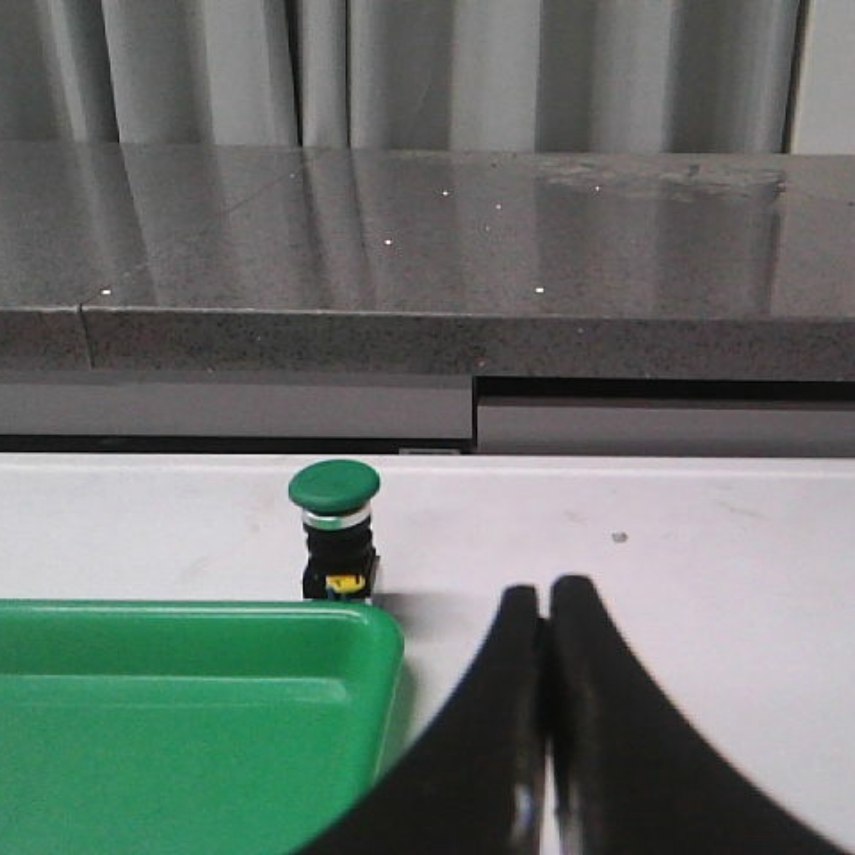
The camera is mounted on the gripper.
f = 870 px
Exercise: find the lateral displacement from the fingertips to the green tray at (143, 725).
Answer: 16.2 centimetres to the left
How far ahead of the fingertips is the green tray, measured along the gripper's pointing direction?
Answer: 18.6 centimetres
